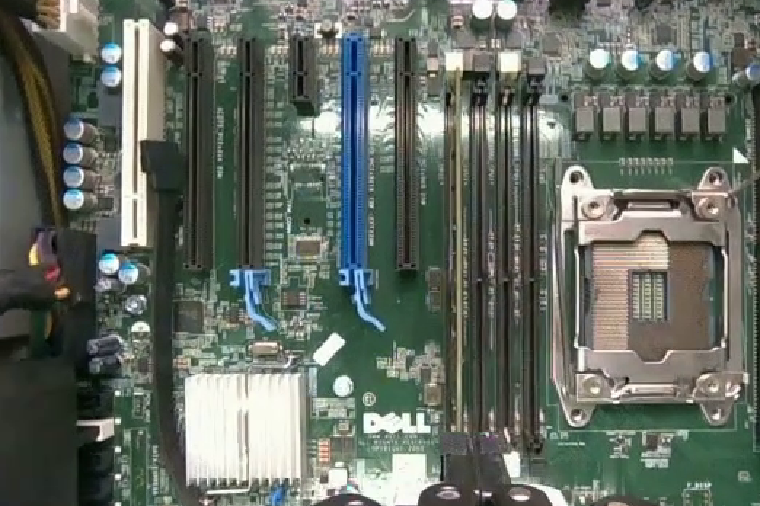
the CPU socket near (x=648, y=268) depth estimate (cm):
23
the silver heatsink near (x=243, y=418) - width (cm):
4
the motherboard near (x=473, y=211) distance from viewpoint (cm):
23
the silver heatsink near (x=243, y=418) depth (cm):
22
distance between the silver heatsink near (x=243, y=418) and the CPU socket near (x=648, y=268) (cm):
17
